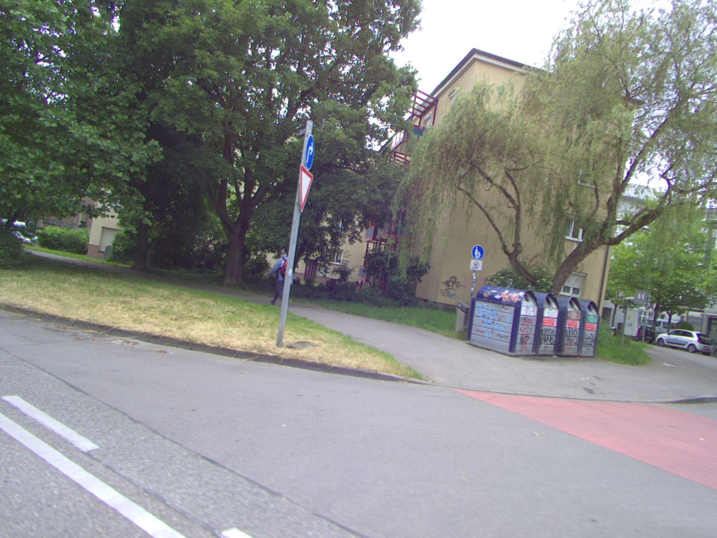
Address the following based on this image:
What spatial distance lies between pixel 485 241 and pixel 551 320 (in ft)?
36.2

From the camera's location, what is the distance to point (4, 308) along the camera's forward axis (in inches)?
343

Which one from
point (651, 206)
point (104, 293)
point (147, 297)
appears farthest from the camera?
point (651, 206)

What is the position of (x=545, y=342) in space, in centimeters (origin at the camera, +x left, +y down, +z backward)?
(-511, 194, -1182)

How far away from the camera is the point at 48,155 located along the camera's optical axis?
47.5ft

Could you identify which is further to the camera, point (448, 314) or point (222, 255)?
point (222, 255)

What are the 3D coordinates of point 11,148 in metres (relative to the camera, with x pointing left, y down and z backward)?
(10.20, -3.41, -13.56)

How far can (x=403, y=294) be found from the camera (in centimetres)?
2172

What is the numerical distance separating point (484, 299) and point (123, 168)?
499 inches

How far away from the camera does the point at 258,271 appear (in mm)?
31818

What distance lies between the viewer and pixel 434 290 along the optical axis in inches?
893

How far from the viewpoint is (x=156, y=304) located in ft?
37.8

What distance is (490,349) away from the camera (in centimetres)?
1159

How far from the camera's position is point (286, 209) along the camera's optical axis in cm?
1860

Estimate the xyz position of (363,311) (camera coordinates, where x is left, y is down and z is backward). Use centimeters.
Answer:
(-20, 161, -1725)

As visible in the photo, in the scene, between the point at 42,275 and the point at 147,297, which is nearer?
the point at 147,297

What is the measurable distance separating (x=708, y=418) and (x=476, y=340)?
531 centimetres

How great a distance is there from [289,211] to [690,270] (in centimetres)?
3702

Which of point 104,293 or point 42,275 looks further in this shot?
point 42,275

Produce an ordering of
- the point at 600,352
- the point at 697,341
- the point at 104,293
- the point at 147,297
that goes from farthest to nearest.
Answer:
the point at 697,341, the point at 600,352, the point at 147,297, the point at 104,293

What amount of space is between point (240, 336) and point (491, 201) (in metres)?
17.5

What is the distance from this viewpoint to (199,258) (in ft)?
108

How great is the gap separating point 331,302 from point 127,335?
40.6 feet
